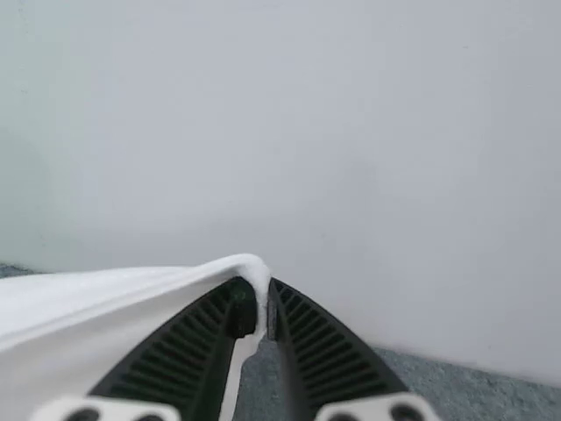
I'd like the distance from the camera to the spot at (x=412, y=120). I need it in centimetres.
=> 28.0
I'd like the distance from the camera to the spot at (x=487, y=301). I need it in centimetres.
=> 38.4
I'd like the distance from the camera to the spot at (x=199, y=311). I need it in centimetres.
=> 10.5
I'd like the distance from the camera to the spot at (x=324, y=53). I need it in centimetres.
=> 25.7
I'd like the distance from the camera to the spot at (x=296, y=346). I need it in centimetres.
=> 9.5
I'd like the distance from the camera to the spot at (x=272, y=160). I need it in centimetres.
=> 30.3
